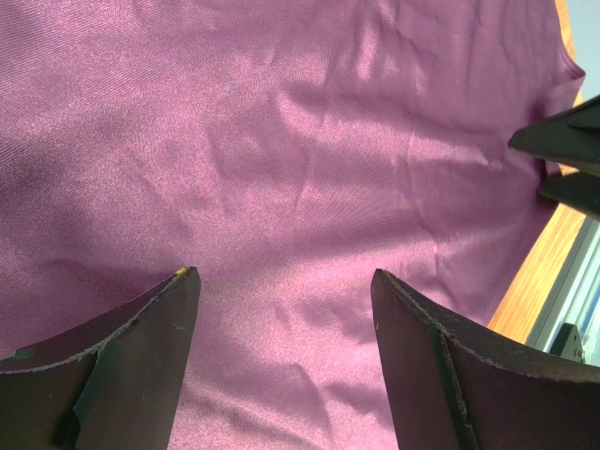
Pixel [141, 81] is how far from the camera? Answer in a sentence.
Answer:
From the viewpoint of this photo, pixel [141, 81] is 136 mm away.
Pixel [73, 143] is how far from the camera? Answer in a sentence.
Answer:
From the viewpoint of this photo, pixel [73, 143] is 124 mm away.
Pixel [393, 242] is how far from the camera? Answer in a sentence.
Answer:
From the viewpoint of this photo, pixel [393, 242] is 230 mm away.
Pixel [250, 310] is how far from the camera? Answer in a sentence.
Answer:
From the viewpoint of this photo, pixel [250, 310] is 172 mm away.
Pixel [7, 337] is how far from the camera? Answer in a sentence.
Answer:
From the viewpoint of this photo, pixel [7, 337] is 116 mm away.
Pixel [390, 225] is how far from the camera? Answer in a sentence.
Answer:
From the viewpoint of this photo, pixel [390, 225] is 228 mm away.
Pixel [347, 382] is how far from the camera? Answer in a sentence.
Answer:
The depth of pixel [347, 382] is 214 mm.
How much is the distance from pixel [141, 81] to pixel [250, 310]? Answer in a sentence.
Answer:
Pixel [141, 81] and pixel [250, 310] are 98 mm apart.
